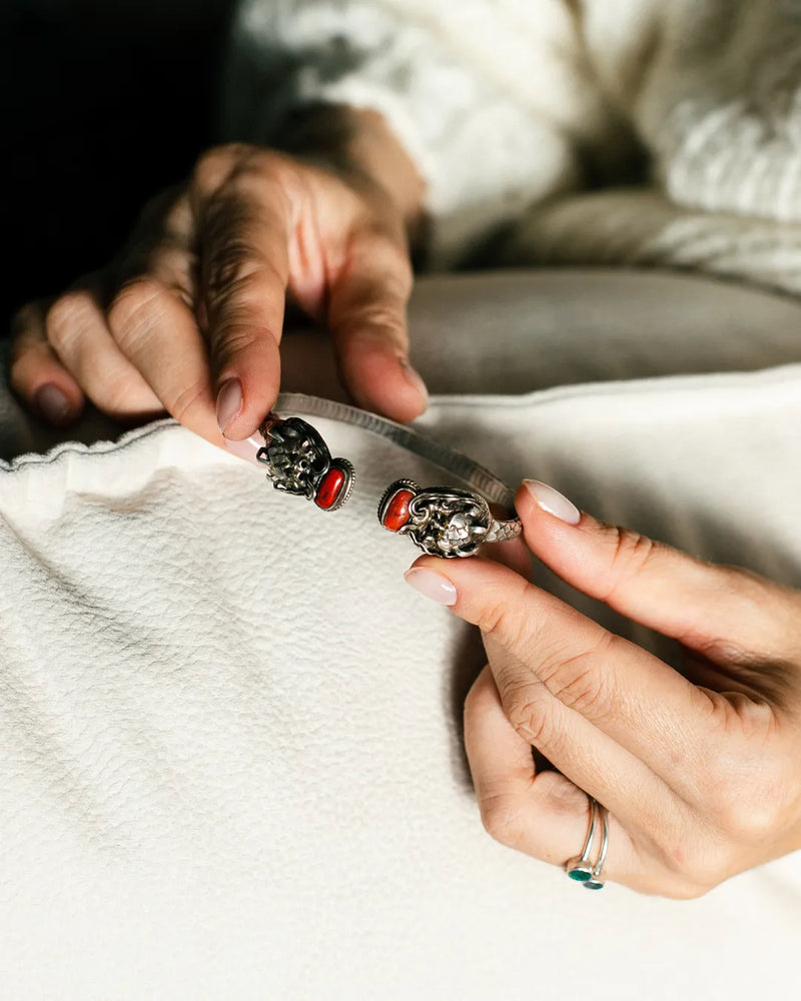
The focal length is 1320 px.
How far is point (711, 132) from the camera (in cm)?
41.9
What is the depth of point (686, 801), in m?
0.292
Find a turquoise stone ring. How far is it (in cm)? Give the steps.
Position in the image: (583, 860)
Edges: (585, 888), (600, 804)
Apparent size = sqrt((600 - 585)^2 + (888 - 804)^2) = 85 px
Real size ≈ 2.0 cm
Distance from the camera = focal length * real size / apparent size = 1320 * 2.0 / 85 = 31.1 cm
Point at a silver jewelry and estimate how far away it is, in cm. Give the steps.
Position in the image: (443, 519)
Edges: (378, 505), (518, 535)
Apparent size = sqrt((518 - 378)^2 + (535 - 505)^2) = 143 px
Real size ≈ 3.0 cm
Distance from the camera = focal length * real size / apparent size = 1320 * 3.0 / 143 = 27.7 cm
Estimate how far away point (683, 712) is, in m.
0.283
